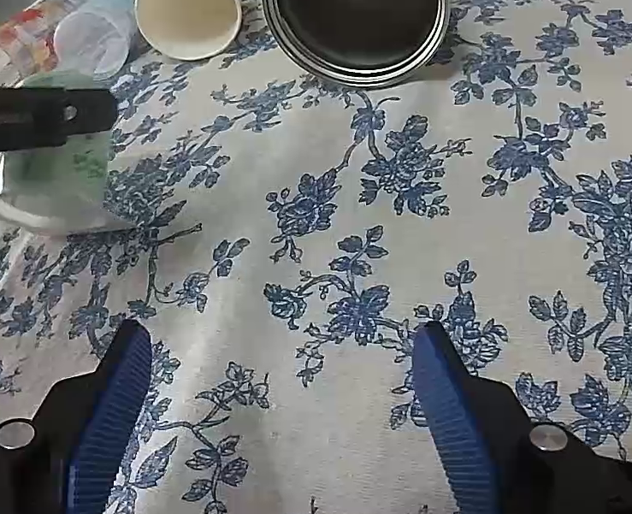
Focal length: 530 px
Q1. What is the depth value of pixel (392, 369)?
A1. It's 16.2 centimetres away.

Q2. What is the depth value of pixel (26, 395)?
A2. It's 18.5 centimetres away.

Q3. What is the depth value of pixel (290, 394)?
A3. It's 16.4 centimetres away.

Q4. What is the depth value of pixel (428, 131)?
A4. It's 22.9 centimetres away.

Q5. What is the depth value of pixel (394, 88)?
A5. It's 25.4 centimetres away.

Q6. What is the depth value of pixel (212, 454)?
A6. It's 15.6 centimetres away.

